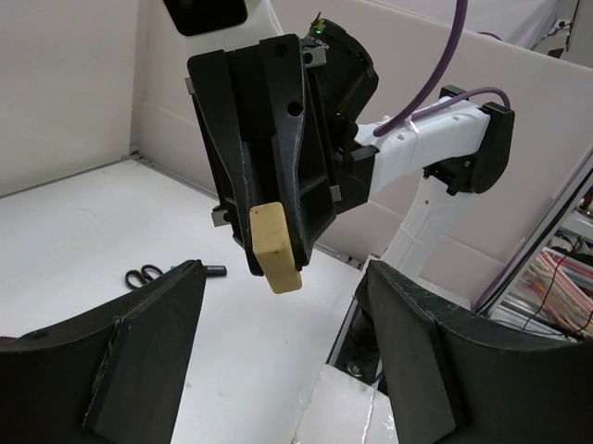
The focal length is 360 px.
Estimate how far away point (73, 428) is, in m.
0.067
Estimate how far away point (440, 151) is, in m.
0.400
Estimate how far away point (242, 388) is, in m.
0.524
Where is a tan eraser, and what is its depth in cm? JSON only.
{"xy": [272, 250], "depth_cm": 12.8}
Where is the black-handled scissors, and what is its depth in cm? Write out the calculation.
Pixel: (149, 270)
Edge pixels: (126, 284), (155, 267)
Apparent size = √((155 − 126)² + (284 − 267)²) = 34 px
Real size ≈ 5.8 cm
Distance from the camera = focal length × real size ÷ apparent size = 360 × 5.8 ÷ 34 = 61.4 cm
